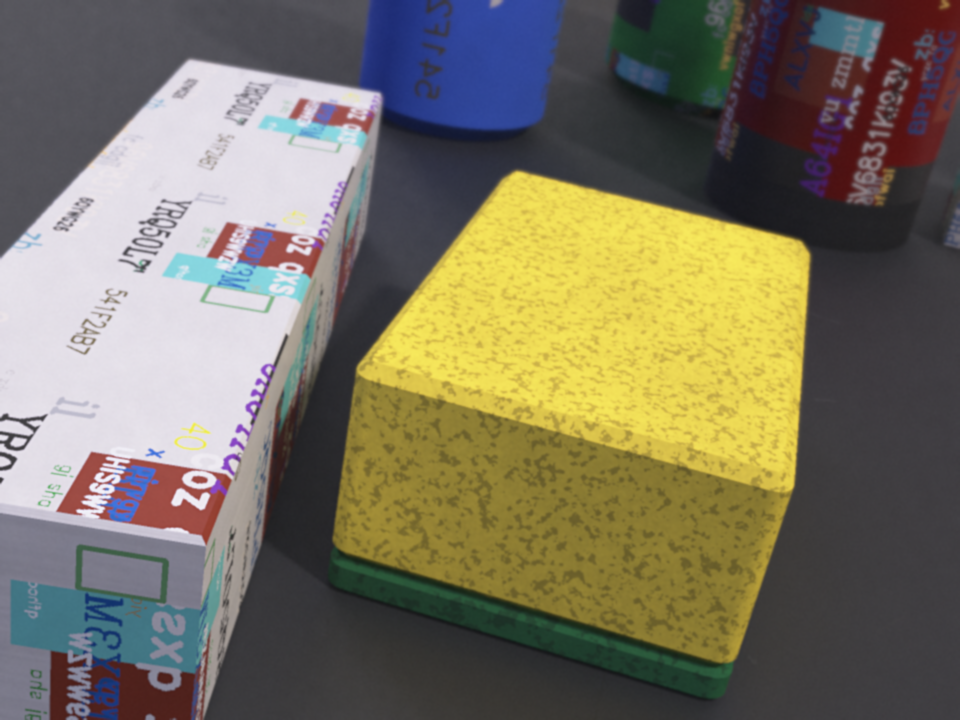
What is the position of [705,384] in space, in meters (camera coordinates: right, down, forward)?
(0.034, 0.004, 0.199)

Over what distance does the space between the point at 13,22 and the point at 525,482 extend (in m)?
0.328

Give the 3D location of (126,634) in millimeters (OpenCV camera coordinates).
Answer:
(-42, 33, 157)

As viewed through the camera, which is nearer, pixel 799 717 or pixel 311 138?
pixel 799 717

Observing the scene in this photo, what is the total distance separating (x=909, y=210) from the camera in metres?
0.383

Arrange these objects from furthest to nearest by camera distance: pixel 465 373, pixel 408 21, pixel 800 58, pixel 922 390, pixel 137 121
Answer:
pixel 408 21
pixel 800 58
pixel 922 390
pixel 137 121
pixel 465 373

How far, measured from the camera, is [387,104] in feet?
1.330

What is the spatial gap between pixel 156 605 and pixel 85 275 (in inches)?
2.71

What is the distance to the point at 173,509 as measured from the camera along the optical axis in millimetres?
155

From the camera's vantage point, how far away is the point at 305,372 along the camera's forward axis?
0.237 m

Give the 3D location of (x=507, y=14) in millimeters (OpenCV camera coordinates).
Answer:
(8, -102, 387)

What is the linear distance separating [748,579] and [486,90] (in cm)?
24.3

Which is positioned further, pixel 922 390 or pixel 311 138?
pixel 922 390

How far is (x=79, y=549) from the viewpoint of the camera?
5.98 inches

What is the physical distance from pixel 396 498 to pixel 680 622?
45mm

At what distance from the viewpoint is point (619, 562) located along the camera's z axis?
189mm

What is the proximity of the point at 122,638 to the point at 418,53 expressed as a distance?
0.268 m

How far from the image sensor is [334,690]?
0.607 feet

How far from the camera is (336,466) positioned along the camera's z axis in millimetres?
236

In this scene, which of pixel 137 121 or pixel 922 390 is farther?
pixel 922 390

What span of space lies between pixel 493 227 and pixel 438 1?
0.166 meters

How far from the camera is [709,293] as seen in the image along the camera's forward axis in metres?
0.230

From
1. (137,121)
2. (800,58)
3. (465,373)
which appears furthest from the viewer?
(800,58)
